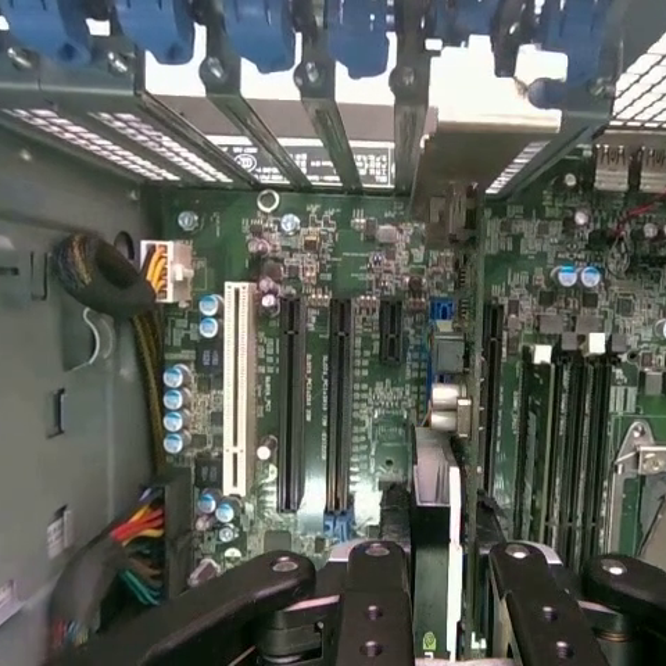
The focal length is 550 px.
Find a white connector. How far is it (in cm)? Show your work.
Position in the image: (240, 346)
Opposite edges: (239, 496), (240, 283)
Size in pixels = sqrt((240 - 239)^2 + (496 - 283)^2) = 213 px
Real size ≈ 8.5 cm
Distance from the camera = focal length * real size / size in pixels = 550 * 8.5 / 213 = 21.9 cm
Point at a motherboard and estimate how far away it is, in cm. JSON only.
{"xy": [604, 360], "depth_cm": 22.1}
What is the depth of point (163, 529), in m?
0.210
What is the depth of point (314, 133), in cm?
14.6
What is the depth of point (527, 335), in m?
0.231
